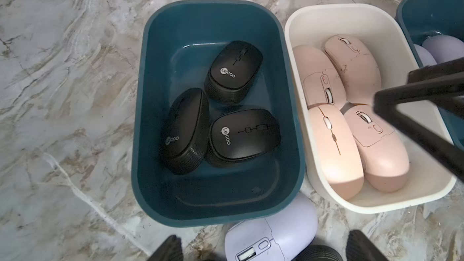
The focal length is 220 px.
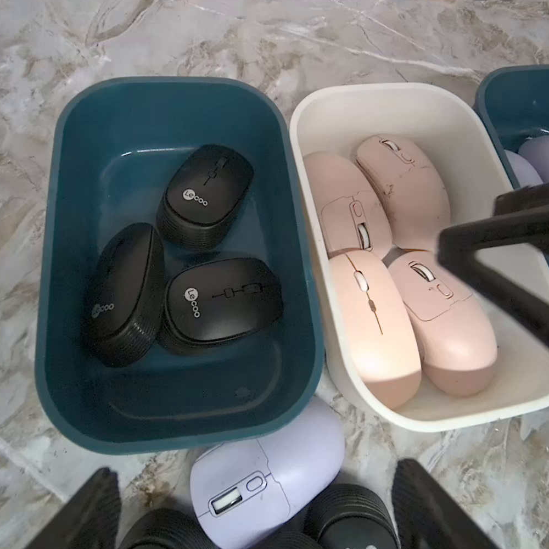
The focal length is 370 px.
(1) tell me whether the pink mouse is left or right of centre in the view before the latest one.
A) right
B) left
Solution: A
